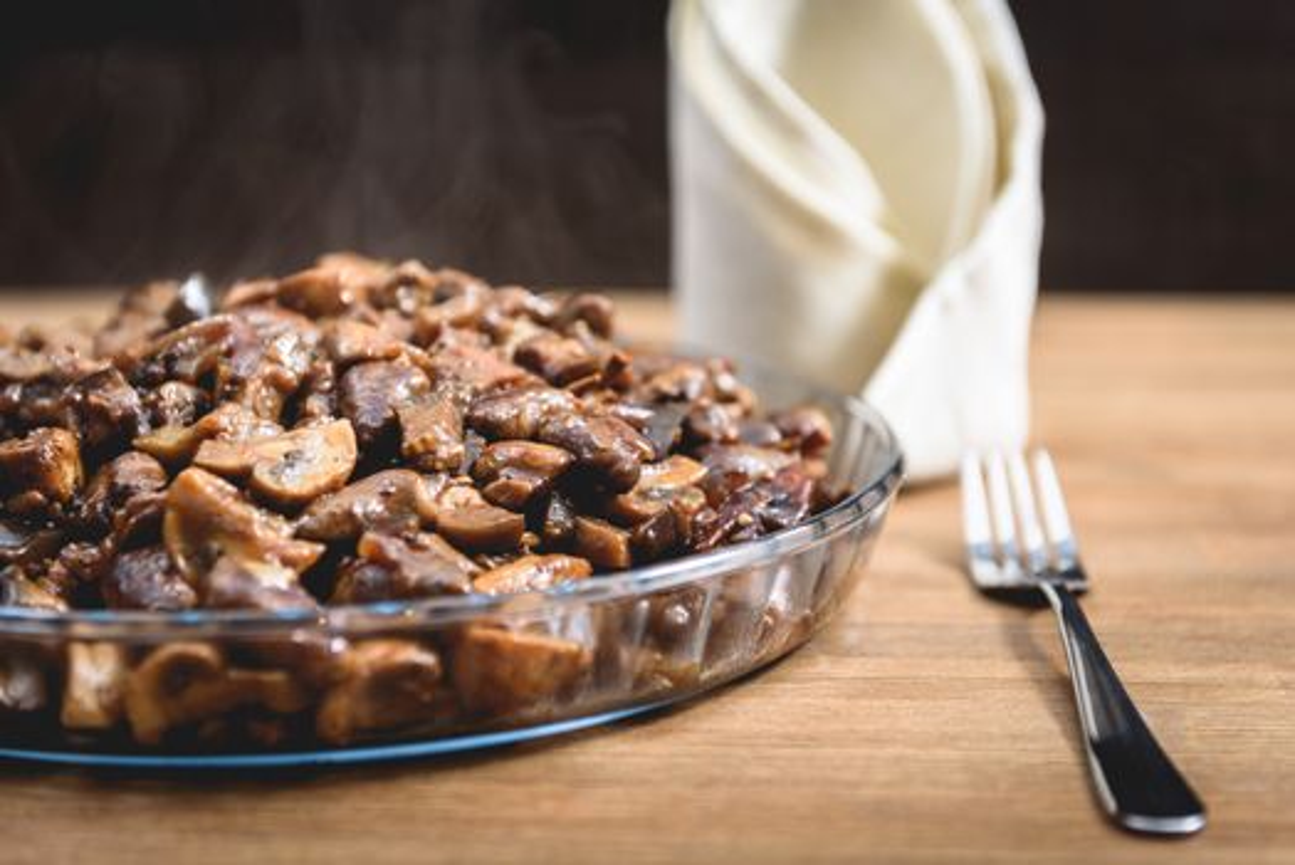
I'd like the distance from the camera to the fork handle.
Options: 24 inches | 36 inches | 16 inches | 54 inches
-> 16 inches
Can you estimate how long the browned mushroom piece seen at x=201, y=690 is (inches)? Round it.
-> 1 inch.
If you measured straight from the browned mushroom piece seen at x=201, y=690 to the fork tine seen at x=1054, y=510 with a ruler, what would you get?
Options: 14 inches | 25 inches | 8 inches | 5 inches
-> 8 inches
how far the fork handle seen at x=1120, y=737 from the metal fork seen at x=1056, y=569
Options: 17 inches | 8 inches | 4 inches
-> 4 inches
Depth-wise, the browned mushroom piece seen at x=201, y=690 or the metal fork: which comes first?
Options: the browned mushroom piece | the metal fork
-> the browned mushroom piece
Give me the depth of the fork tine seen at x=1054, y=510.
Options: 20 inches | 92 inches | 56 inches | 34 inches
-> 20 inches
